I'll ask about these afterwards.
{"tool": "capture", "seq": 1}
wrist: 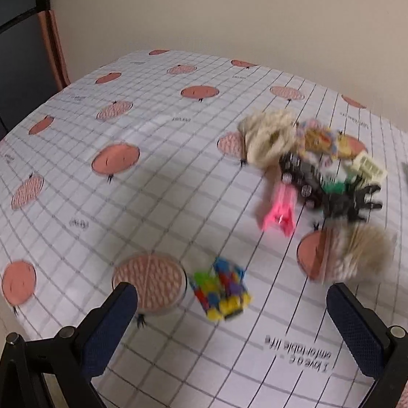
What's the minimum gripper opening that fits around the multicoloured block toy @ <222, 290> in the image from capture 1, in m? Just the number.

0.044

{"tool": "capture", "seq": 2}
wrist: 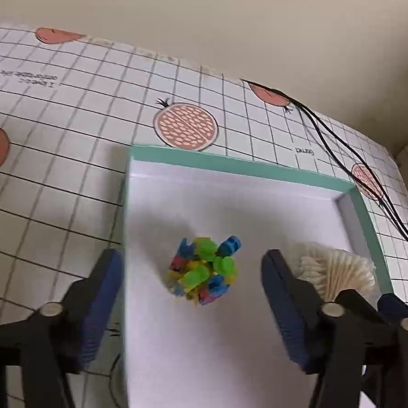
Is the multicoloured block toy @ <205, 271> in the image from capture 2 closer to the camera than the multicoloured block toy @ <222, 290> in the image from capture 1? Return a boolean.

true

